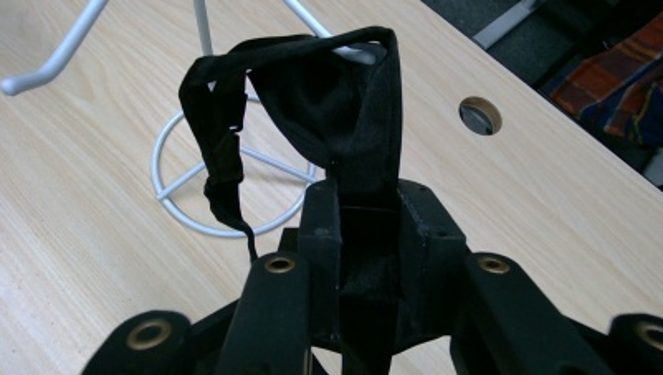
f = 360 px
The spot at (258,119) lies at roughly 336 millimeters from the camera.
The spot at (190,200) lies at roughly 294 millimeters from the camera.
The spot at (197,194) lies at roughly 297 millimeters from the camera.
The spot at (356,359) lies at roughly 93 millimeters from the camera.
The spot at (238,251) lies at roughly 284 millimeters from the camera.
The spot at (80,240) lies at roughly 268 millimeters from the camera.
